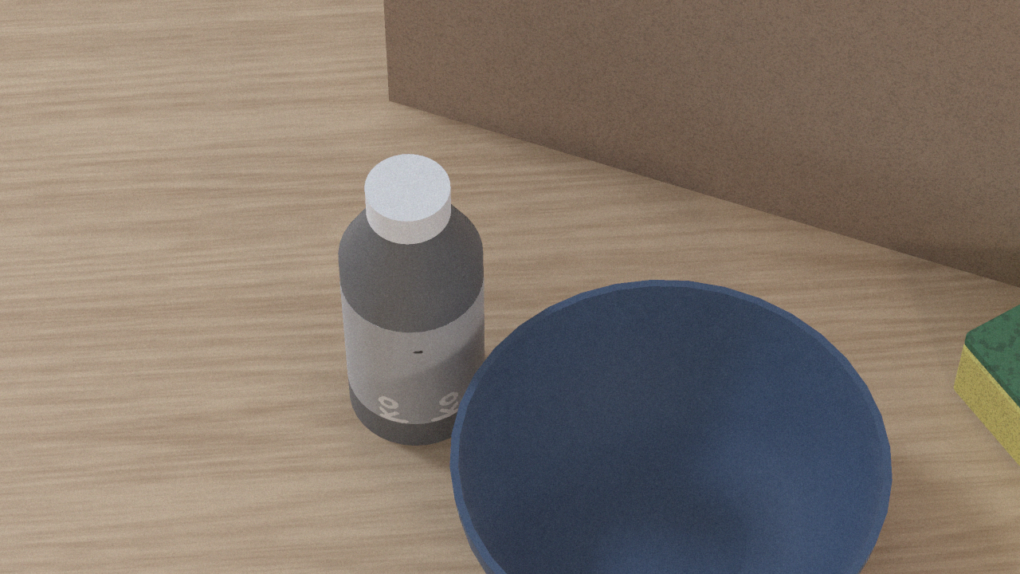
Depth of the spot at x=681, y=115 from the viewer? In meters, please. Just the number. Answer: 1.047
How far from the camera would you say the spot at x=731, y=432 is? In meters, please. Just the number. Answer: 0.997
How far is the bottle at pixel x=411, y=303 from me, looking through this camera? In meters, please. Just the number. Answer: 0.936
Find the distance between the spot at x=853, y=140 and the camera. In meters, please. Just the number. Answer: 1.021
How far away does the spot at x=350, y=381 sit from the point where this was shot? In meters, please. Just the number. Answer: 1.003
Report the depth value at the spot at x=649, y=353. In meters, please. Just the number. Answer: 0.997
